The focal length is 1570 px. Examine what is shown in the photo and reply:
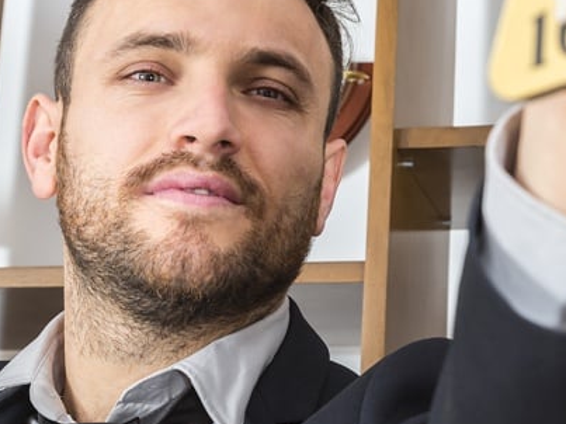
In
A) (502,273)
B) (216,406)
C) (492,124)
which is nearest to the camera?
(502,273)

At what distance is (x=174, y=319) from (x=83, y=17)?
495mm

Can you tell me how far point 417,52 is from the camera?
2388 millimetres

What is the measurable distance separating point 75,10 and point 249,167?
1.52 feet

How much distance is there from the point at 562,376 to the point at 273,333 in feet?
2.94

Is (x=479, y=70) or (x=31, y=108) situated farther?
(x=479, y=70)

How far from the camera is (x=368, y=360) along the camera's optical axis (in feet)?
7.09

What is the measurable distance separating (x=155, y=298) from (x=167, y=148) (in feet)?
0.57

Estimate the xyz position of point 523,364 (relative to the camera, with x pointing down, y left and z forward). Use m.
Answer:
(0.10, -0.15, 0.98)

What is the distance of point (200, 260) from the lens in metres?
1.81

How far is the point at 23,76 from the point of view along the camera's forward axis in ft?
9.37

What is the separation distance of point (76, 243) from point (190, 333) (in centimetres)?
18

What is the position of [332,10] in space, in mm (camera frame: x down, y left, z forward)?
(-276, -67, 2151)

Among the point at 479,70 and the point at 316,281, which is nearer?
the point at 316,281

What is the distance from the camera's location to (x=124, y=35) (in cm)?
196

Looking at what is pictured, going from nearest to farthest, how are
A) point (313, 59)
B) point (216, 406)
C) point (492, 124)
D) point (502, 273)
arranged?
1. point (502, 273)
2. point (216, 406)
3. point (313, 59)
4. point (492, 124)

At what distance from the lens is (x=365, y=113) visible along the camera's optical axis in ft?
8.55

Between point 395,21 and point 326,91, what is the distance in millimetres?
300

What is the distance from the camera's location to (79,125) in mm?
1970

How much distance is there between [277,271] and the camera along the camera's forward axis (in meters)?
1.83

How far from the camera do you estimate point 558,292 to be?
3.28ft

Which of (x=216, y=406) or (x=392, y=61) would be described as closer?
(x=216, y=406)

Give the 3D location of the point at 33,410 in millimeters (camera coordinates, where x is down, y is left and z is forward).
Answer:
(227, 285, 1823)
